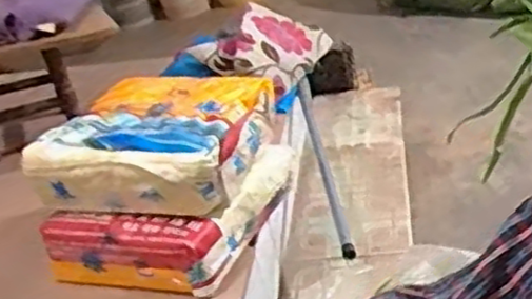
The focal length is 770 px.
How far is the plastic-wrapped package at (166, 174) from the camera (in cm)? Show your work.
Endpoints: (26, 146), (262, 146)
True size: about 37.0 cm
Apparent size = 262 - 26 = 236 px
Distance from the camera = focal length * true size / apparent size = 770 * 37.0 / 236 = 120.7 cm
